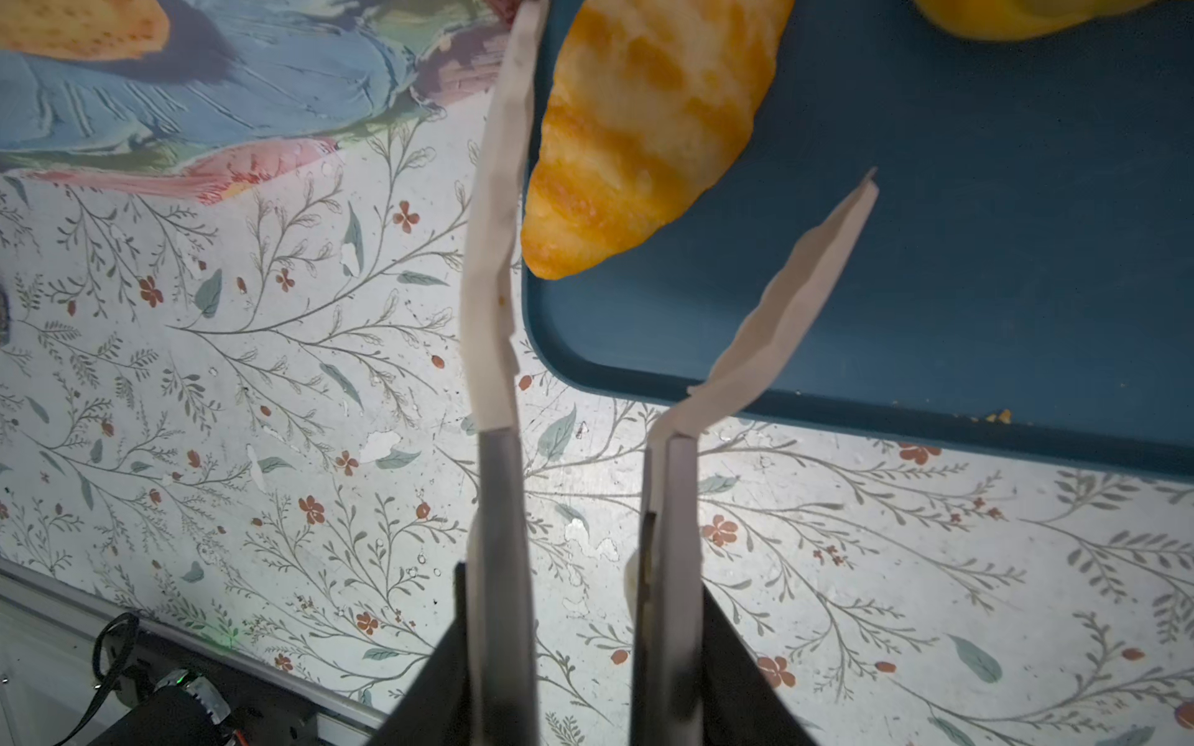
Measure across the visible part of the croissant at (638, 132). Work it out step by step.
Physical size ≈ 6.7 cm
Endpoints: (546, 110), (739, 156)
Size in pixels = √((739 − 546)² + (156 − 110)²) = 198 px
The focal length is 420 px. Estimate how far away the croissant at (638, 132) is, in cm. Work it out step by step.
Depth = focal length × physical size / size in pixels = 420 × 6.7 / 198 = 14.2 cm
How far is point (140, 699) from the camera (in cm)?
32.5
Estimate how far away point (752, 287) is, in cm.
16.9
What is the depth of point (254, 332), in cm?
24.6
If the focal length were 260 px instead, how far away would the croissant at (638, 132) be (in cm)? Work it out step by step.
Depth = focal length × physical size / size in pixels = 260 × 6.7 / 198 = 8.8 cm
